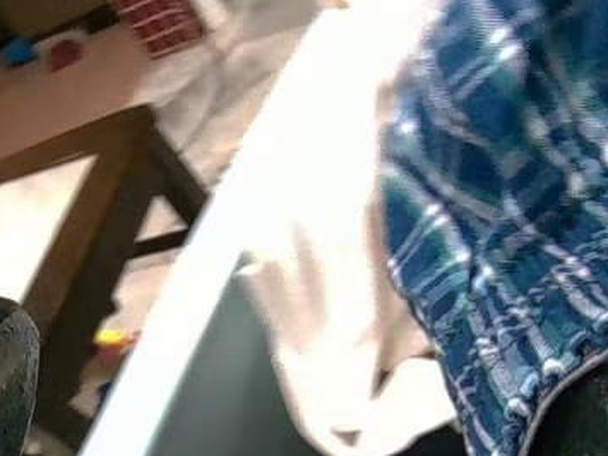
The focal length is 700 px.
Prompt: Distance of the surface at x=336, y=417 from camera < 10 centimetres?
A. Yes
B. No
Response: B

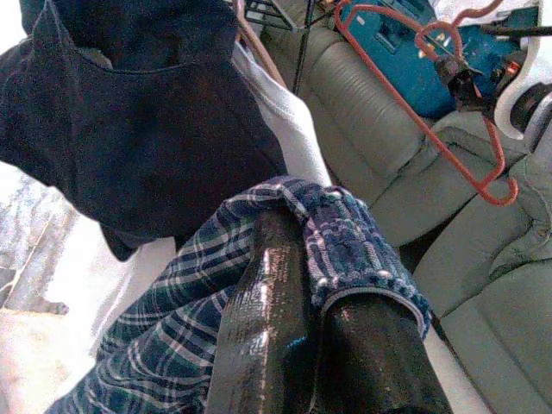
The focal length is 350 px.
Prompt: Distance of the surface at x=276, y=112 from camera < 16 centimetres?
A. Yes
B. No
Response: B

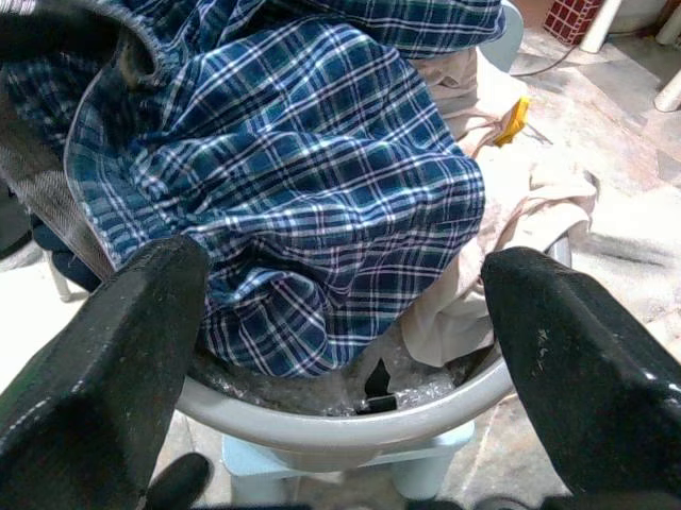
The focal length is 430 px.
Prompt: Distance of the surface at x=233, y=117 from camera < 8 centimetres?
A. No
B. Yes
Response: A

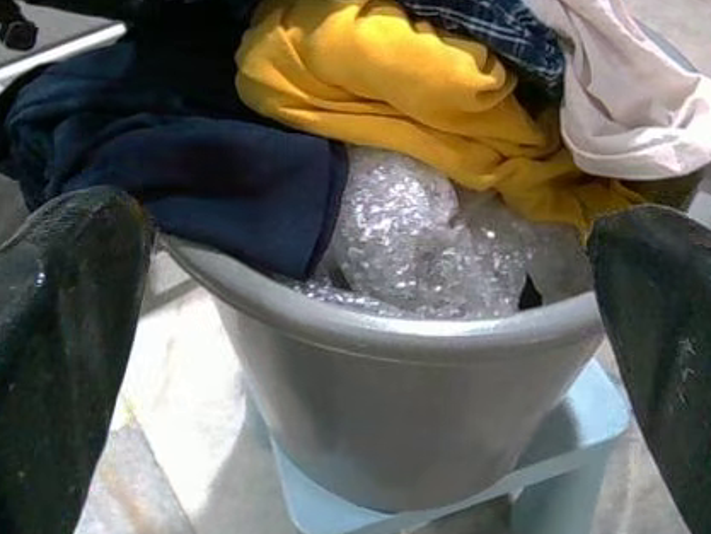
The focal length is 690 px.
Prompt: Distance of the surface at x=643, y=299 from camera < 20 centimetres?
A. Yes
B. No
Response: A

